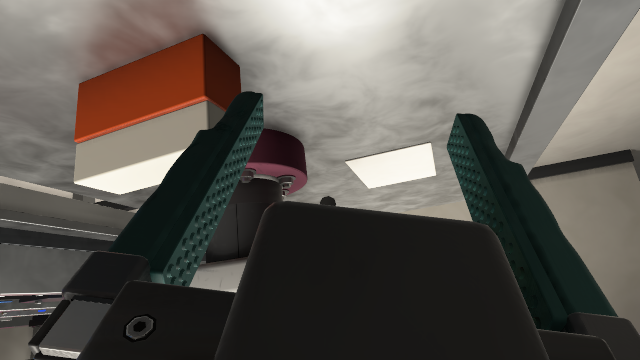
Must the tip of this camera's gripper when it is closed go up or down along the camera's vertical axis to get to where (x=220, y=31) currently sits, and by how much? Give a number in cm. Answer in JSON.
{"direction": "up", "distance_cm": 8.5}

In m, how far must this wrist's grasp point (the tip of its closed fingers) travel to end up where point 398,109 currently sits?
0.293

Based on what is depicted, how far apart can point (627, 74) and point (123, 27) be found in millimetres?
2813

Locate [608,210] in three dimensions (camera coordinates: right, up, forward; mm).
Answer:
(2777, -294, 3685)

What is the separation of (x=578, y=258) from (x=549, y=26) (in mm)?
309

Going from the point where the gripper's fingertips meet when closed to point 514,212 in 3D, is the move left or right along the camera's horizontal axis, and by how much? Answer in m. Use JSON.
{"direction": "right", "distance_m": 0.038}

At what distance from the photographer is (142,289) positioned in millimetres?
64

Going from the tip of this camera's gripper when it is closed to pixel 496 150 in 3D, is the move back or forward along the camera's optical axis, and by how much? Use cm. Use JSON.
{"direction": "back", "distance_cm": 3.2}

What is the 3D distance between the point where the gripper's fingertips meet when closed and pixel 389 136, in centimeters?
36.2

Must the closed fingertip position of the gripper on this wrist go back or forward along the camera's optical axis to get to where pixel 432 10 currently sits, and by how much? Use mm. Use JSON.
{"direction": "forward", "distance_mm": 125}

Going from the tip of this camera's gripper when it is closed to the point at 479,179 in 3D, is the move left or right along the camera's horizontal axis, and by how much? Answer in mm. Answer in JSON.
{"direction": "right", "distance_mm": 37}

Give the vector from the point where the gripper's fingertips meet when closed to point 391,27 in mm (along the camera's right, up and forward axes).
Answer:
(41, 96, 139)

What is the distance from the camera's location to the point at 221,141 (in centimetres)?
12.5

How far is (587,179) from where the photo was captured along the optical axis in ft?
12.492

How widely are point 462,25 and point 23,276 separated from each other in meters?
0.853

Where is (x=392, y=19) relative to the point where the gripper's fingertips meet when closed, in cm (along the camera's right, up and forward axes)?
(4.0, 9.8, 13.0)

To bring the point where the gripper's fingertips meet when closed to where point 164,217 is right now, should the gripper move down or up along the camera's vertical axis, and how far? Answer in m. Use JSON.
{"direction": "down", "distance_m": 0.035}

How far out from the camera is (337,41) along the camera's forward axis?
0.314 metres

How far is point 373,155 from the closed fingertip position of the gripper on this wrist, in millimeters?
414

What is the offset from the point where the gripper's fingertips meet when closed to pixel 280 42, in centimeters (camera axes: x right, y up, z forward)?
(-4.7, 8.4, 14.1)
